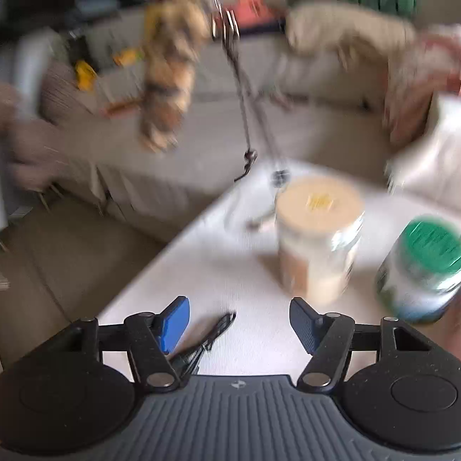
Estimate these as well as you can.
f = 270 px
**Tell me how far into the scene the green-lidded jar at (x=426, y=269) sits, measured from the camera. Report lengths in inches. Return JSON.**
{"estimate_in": 6.2}

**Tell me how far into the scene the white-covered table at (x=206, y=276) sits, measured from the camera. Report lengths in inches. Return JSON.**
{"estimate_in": 11.5}

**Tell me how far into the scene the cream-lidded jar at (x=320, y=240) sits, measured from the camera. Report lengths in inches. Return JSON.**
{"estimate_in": 6.9}

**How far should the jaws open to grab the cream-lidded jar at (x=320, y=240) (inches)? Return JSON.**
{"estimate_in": 2.5}

